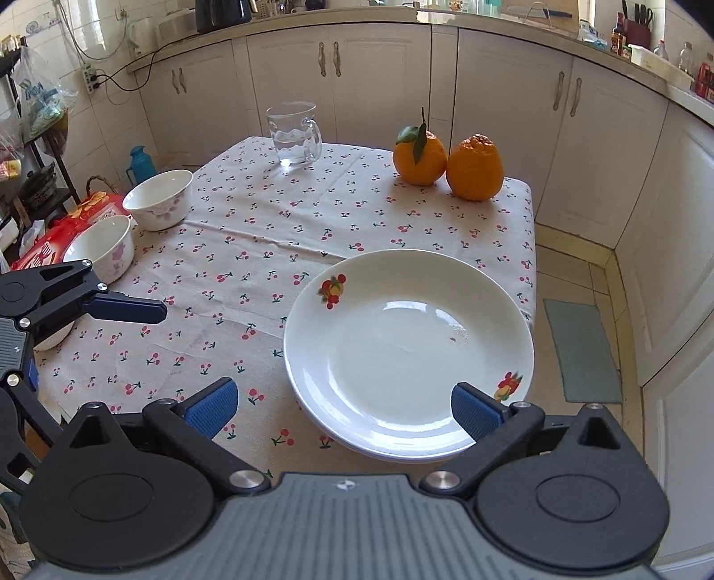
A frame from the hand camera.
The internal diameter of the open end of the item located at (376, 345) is 17.2cm.
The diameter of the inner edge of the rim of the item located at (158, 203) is 10.2cm.
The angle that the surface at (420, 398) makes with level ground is 1°.
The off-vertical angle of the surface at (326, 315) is 33°.
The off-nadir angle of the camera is 43°.
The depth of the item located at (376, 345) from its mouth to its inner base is 4.2cm.
